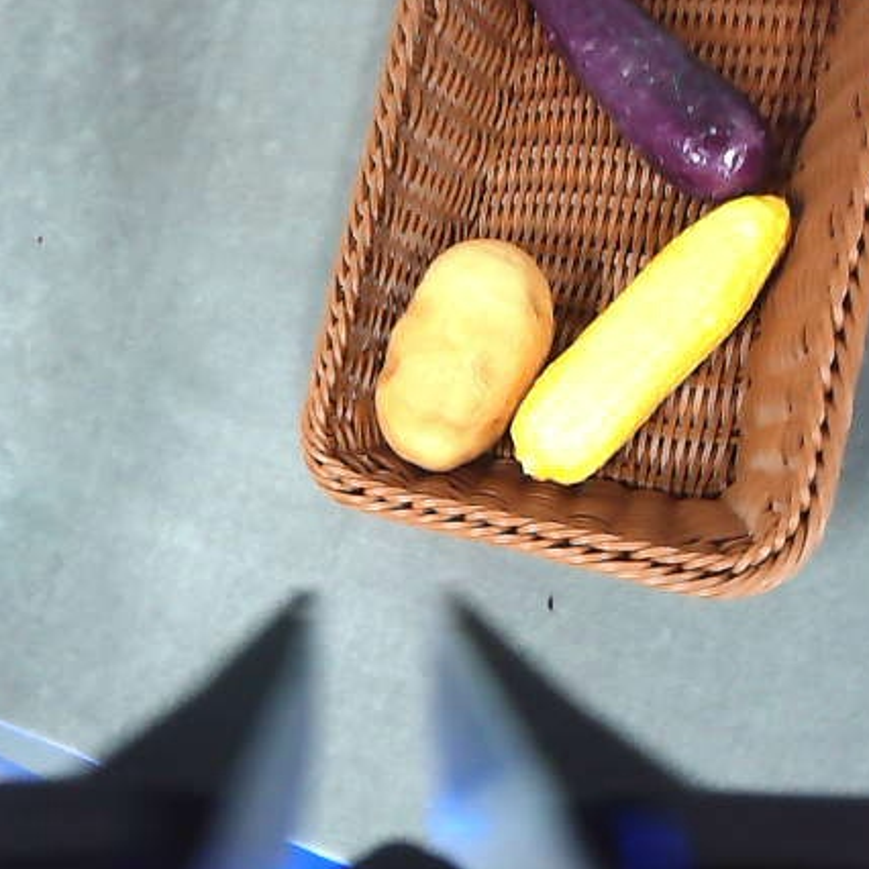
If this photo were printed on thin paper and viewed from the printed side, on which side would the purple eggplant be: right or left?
right
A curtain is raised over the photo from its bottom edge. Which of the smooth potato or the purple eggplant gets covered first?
the smooth potato
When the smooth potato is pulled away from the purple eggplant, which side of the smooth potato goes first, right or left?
left
